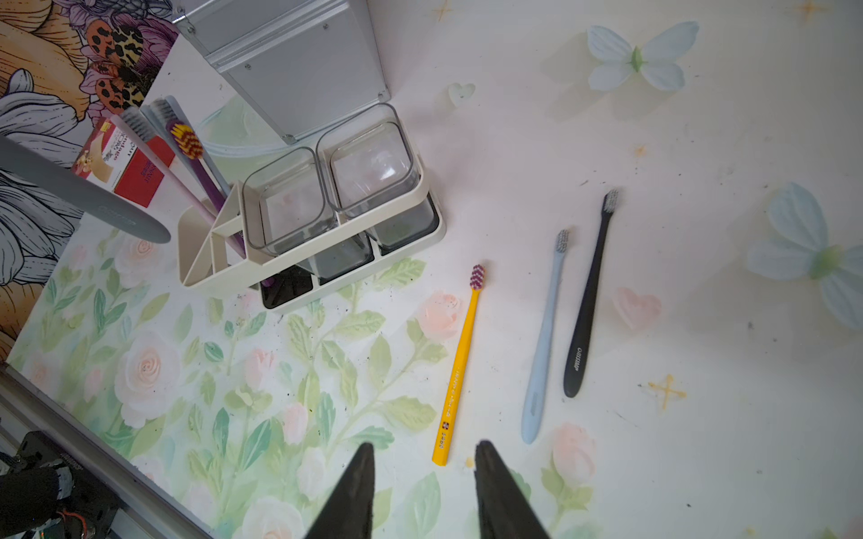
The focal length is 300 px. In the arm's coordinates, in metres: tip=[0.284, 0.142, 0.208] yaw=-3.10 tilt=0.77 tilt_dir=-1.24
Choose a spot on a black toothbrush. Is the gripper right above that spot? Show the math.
Black toothbrush: at (585, 298)
Spot straight below the gripper: (483, 399)
Gap right in the picture ≈ 0.098 m
Gap up in the picture ≈ 0.084 m
Picture right, in the arm's axes = (cos(yaw), sin(yaw)) = (cos(-3.10), sin(-3.10)) = (-0.999, -0.042)
Picture up, in the arm's axes = (-sin(yaw), cos(yaw)) = (0.042, -0.999)
Move = gap right × picture right + gap up × picture up = 0.098 × (-0.999, -0.042) + 0.084 × (0.042, -0.999) = (-0.094, -0.088) m
Goal = tip + move = (0.284, 0.142) + (-0.094, -0.088) = (0.190, 0.054) m
Distance to move = √((-0.094)² + (-0.088)²) = 0.129 m
Lined up (within 0.02 m)? 0.129 ≥ 0.02, so no
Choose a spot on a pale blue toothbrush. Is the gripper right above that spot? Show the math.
Pale blue toothbrush: at (544, 336)
Spot straight below the gripper: (483, 399)
Gap right in the picture ≈ 0.059 m
Gap up in the picture ≈ 0.053 m
Picture right, in the arm's axes = (cos(yaw), sin(yaw)) = (cos(-3.10), sin(-3.10)) = (-0.999, -0.042)
Picture up, in the arm's axes = (-sin(yaw), cos(yaw)) = (0.042, -0.999)
Move = gap right × picture right + gap up × picture up = 0.059 × (-0.999, -0.042) + 0.053 × (0.042, -0.999) = (-0.057, -0.055) m
Goal = tip + move = (0.284, 0.142) + (-0.057, -0.055) = (0.227, 0.087) m
Distance to move = √((-0.057)² + (-0.055)²) = 0.079 m
Lined up (within 0.02 m)? 0.079 ≥ 0.02, so no
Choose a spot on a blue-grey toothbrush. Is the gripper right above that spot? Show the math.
Blue-grey toothbrush: at (163, 110)
Spot straight below the gripper: (483, 399)
Gap right in the picture ≈ -0.198 m
Gap up in the picture ≈ 0.187 m
Picture right, in the arm's axes = (cos(yaw), sin(yaw)) = (cos(-3.10), sin(-3.10)) = (-0.999, -0.042)
Picture up, in the arm's axes = (-sin(yaw), cos(yaw)) = (0.042, -0.999)
Move = gap right × picture right + gap up × picture up = -0.198 × (-0.999, -0.042) + 0.187 × (0.042, -0.999) = (0.206, -0.178) m
Goal = tip + move = (0.284, 0.142) + (0.206, -0.178) = (0.490, -0.036) m
Distance to move = √(0.206² + (-0.178)²) = 0.272 m
Lined up (within 0.02 m)? 0.272 ≥ 0.02, so no
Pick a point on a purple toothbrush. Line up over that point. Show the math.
Purple toothbrush: at (205, 173)
Spot straight below the gripper: (483, 399)
Gap right in the picture ≈ -0.208 m
Gap up in the picture ≈ 0.170 m
Picture right, in the arm's axes = (cos(yaw), sin(yaw)) = (cos(-3.10), sin(-3.10)) = (-0.999, -0.042)
Picture up, in the arm's axes = (-sin(yaw), cos(yaw)) = (0.042, -0.999)
Move = gap right × picture right + gap up × picture up = -0.208 × (-0.999, -0.042) + 0.170 × (0.042, -0.999) = (0.215, -0.161) m
Goal = tip + move = (0.284, 0.142) + (0.215, -0.161) = (0.499, -0.019) m
Distance to move = √(0.215² + (-0.161)²) = 0.269 m
Lined up to begin with (within 0.02 m)? 0.269 ≥ 0.02, so no
